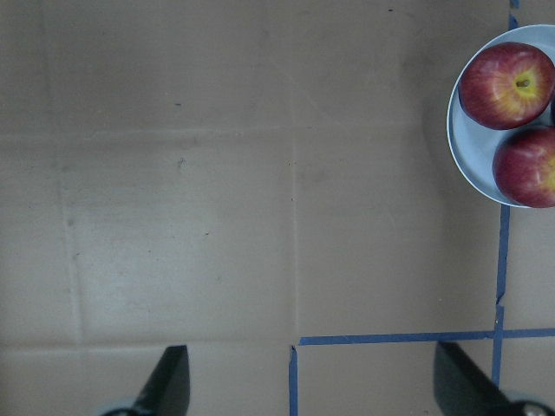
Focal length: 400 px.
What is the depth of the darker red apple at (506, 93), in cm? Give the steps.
Physical size ~ 7.6 cm
Opposite edges: (506, 42), (506, 128)
Size in the image = 128 - 42 = 86 px
Depth = focal length * physical size / size in the image = 400 * 7.6 / 86 = 35.3 cm
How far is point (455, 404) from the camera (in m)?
0.13
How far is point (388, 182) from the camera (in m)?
0.43
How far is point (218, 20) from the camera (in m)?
0.41
